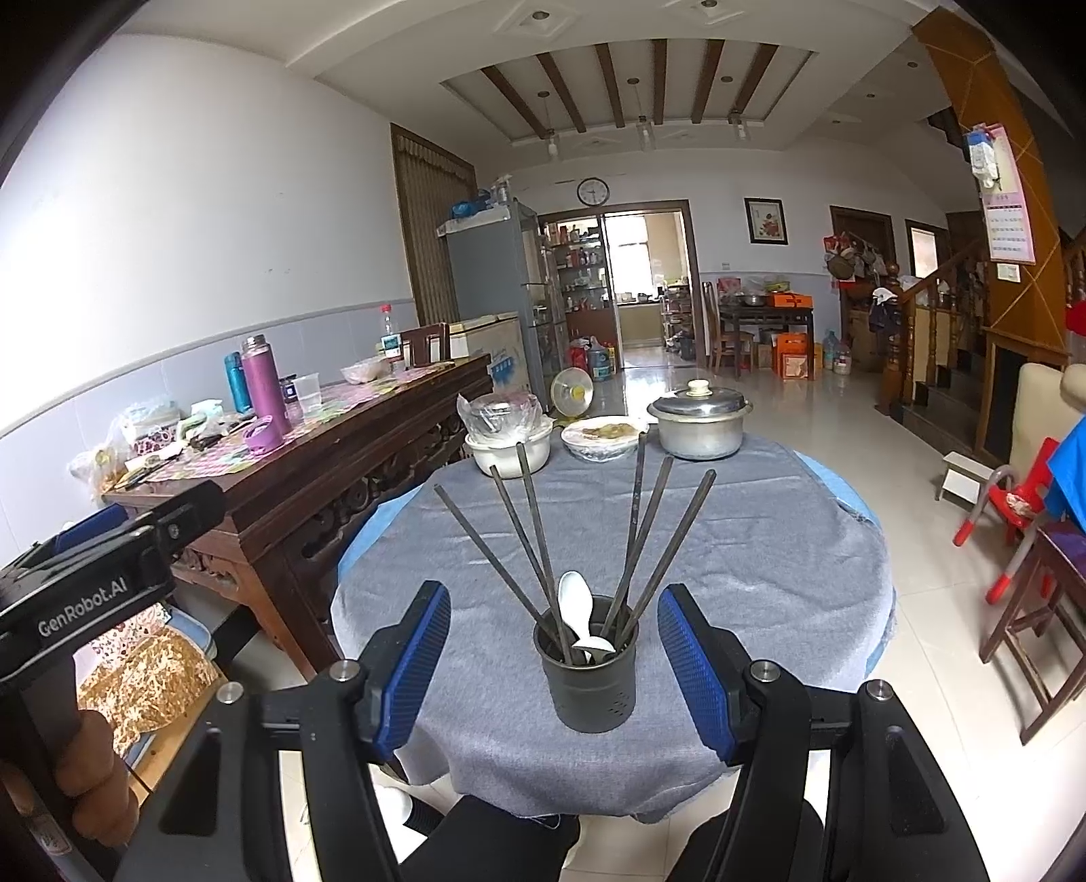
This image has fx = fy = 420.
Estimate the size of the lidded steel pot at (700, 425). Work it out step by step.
Actual size ≈ 16.4 cm
Edges: (686, 386), (723, 459)
Size in the image = √((723 - 686)² + (459 - 386)²) = 82 px
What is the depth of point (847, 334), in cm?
399.9
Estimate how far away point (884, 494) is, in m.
1.567
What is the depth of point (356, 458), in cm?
72.5
